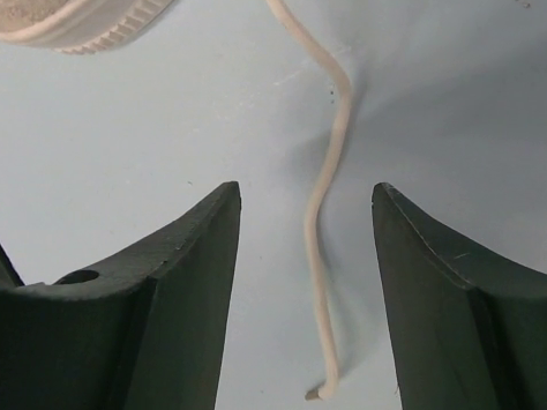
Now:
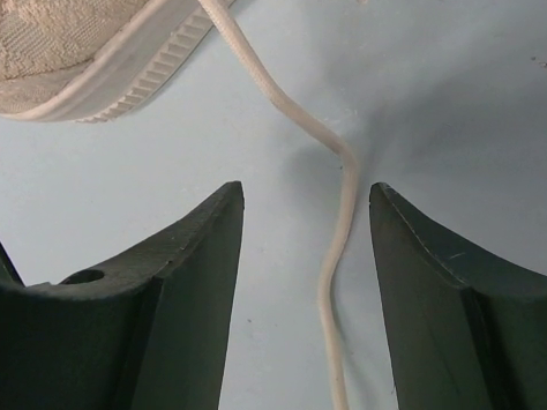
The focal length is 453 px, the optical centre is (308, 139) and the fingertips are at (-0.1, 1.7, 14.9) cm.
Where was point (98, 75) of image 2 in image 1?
out of view
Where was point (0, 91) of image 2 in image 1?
out of view
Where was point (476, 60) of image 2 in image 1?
[465, 0]
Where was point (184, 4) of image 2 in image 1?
out of view
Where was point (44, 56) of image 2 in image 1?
out of view
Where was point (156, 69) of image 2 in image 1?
out of view
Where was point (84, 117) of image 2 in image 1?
[73, 46]
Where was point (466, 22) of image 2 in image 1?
out of view
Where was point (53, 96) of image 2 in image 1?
[50, 14]
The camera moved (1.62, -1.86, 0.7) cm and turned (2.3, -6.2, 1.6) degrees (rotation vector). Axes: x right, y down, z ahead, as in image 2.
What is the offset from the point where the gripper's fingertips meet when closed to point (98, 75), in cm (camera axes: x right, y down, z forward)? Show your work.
Match in image 1: out of view, so can't triangulate
Depth by eye ≈ 15.0 cm
Right of the camera = (x - centre x) × depth / focal length = (98 - 308) × 15.0 / 453 = -7.0 cm
Down from the camera = (y - centre y) × depth / focal length = (75 - 139) × 15.0 / 453 = -2.1 cm
Offset = (right, down, depth) - fingertips = (-7.0, -2.1, 15.0) - (-0.1, 1.7, 14.9) = (-6.9, -3.8, 0.1) cm
If I closed now, would that point be between the fingertips? no
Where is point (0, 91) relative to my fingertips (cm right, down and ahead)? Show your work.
Match in image 1: out of view, so can't triangulate
Depth by eye ≈ 13.6 cm
Right of the camera ≈ -9.4 cm
Down from the camera ≈ -1.5 cm
Offset = (right, down, depth) - fingertips = (-9.4, -1.5, 13.6) - (-0.1, 1.7, 14.9) = (-9.3, -3.2, -1.3) cm
If I closed now, would that point be between the fingertips? no
